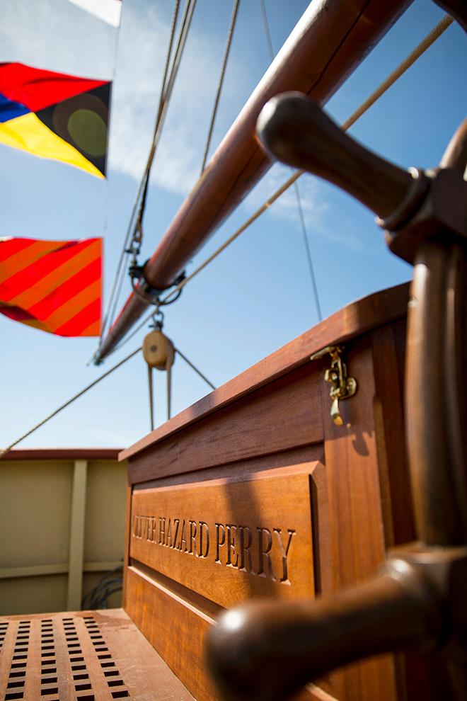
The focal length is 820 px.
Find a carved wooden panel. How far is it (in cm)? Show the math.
Pixel: (229, 537)
Opposite edges: (131, 529), (311, 544)
Apparent size = √((311 - 131)² + (544 - 529)²) = 181 px
Real size ≈ 26.4 cm
Depth = focal length × real size / apparent size = 820 × 26.4 / 181 = 119.6 cm
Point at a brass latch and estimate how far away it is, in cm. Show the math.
Pixel: (337, 379)
Opposite edges: (331, 345), (343, 424)
Apparent size = √((343 - 331)² + (424 - 345)²) = 80 px
Real size ≈ 9.0 cm
Depth = focal length × real size / apparent size = 820 × 9.0 / 80 = 92.2 cm
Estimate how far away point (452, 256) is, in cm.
70.3
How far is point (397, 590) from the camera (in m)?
0.638
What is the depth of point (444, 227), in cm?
70.0
